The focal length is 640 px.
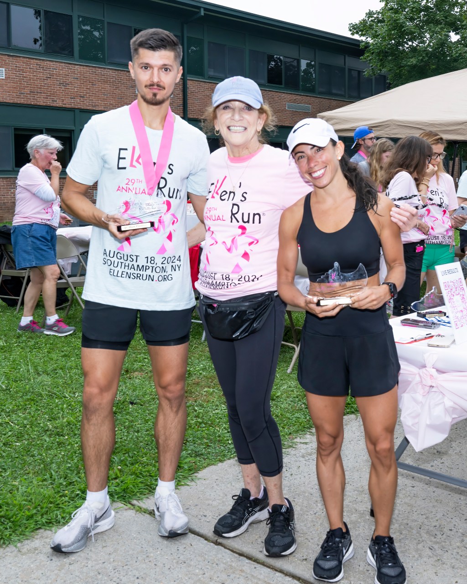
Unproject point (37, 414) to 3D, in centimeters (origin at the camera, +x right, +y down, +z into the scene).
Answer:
(-140, 87, 452)

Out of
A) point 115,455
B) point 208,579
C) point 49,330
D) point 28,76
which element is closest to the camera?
point 208,579

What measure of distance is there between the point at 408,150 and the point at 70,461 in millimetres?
3850

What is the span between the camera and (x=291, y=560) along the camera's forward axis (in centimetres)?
272

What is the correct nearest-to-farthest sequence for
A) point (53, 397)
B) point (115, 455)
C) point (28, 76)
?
point (115, 455), point (53, 397), point (28, 76)

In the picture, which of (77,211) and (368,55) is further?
(368,55)

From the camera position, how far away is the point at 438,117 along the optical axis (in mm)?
8070

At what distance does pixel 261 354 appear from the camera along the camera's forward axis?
267cm

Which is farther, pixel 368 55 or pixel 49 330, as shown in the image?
pixel 368 55

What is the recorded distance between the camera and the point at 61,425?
429 cm

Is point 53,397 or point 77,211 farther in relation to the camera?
point 53,397

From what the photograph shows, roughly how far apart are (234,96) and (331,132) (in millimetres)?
447

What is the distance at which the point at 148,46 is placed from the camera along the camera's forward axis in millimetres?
2703

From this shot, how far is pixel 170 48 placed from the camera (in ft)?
8.98

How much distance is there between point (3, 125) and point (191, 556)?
756 inches

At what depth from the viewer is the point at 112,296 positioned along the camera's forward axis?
9.14ft

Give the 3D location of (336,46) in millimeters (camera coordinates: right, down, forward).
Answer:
(4687, -11192, 28953)

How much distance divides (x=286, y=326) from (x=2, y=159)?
1526 cm

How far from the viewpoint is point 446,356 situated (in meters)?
2.86

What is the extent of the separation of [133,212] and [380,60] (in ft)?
95.9

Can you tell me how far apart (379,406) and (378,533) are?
0.57 metres

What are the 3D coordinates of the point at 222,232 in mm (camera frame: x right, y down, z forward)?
(-45, -250, 2668)

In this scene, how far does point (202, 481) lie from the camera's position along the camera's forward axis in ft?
11.5
